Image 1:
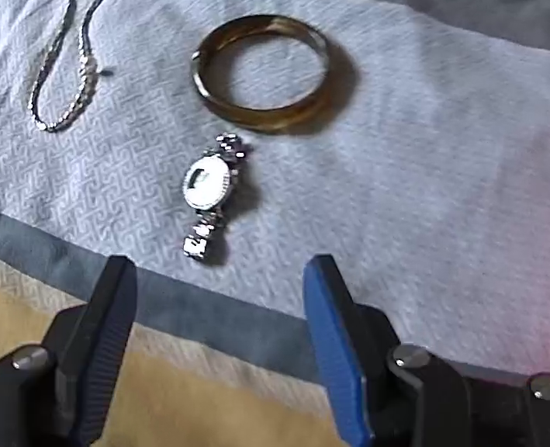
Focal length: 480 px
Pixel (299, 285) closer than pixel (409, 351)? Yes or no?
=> no
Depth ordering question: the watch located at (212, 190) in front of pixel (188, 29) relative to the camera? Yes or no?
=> yes
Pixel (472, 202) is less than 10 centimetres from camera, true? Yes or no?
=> no
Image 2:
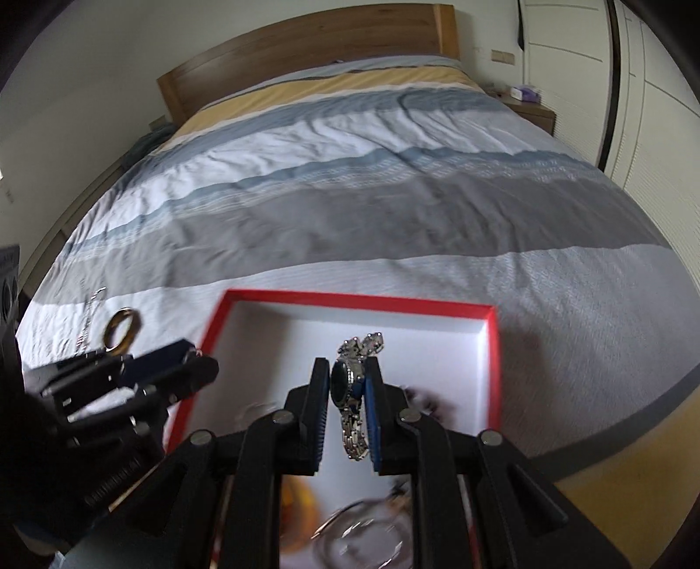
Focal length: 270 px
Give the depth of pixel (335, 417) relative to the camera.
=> 17.1 centimetres
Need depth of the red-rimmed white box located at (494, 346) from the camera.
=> 14.4 centimetres
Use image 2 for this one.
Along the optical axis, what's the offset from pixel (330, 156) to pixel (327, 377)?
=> -32.0 centimetres
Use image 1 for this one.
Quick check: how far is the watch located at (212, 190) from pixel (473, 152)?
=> 12.5 centimetres
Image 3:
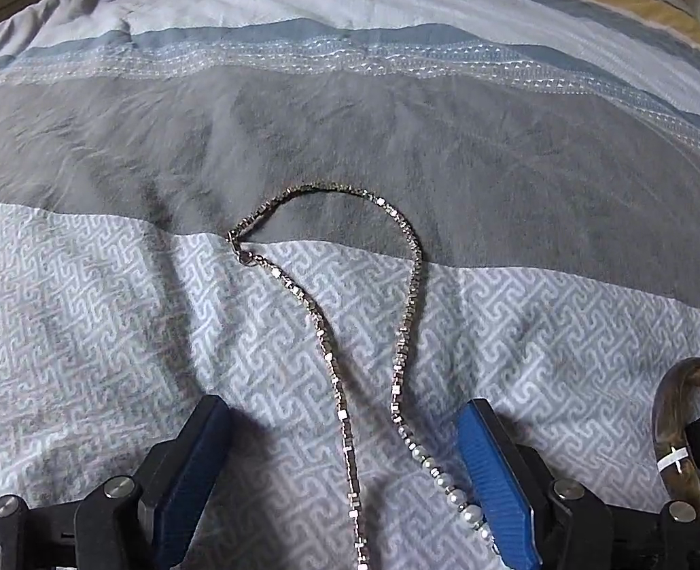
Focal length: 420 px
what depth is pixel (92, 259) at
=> 12.8 centimetres
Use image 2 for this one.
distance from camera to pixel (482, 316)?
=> 16.3 centimetres
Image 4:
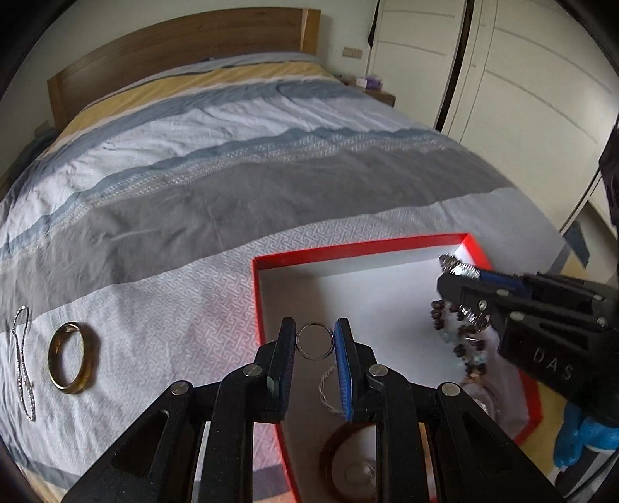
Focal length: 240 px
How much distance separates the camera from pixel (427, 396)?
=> 6.6 centimetres
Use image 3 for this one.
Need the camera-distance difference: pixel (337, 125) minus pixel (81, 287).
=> 6.5 centimetres
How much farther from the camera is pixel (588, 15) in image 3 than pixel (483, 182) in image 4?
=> 16.5 centimetres
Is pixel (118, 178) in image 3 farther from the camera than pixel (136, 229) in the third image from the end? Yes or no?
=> no
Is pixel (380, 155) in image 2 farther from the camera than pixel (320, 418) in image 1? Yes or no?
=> yes
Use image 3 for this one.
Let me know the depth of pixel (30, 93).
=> 23.4 centimetres
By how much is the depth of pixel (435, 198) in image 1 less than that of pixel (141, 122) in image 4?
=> 27.9 centimetres
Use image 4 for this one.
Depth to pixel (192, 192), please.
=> 26.6 centimetres
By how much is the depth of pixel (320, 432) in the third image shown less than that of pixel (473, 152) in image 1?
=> 12.2 centimetres
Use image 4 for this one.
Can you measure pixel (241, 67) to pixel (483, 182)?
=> 116.0 centimetres
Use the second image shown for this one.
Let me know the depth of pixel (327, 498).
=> 13.8 centimetres
